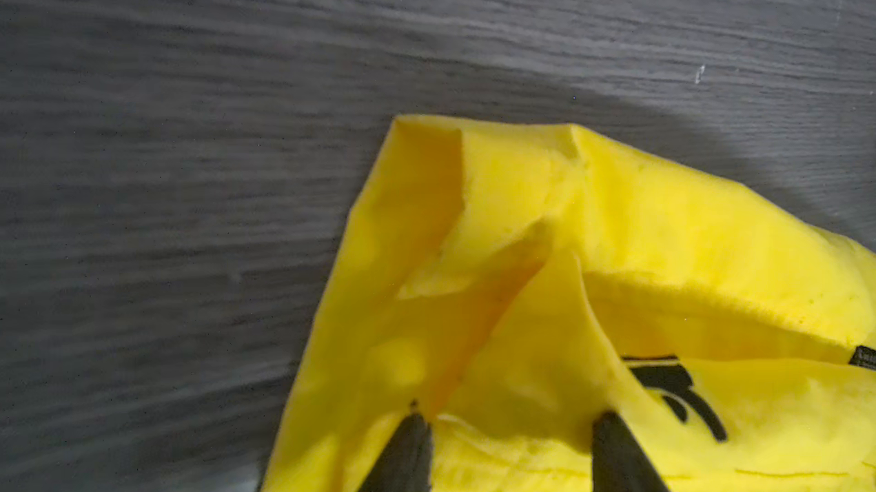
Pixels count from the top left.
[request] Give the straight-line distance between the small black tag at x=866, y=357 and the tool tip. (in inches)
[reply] 7.6 inches
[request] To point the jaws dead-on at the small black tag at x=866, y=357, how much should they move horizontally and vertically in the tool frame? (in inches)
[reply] 6.3 inches to the right, 2.7 inches down
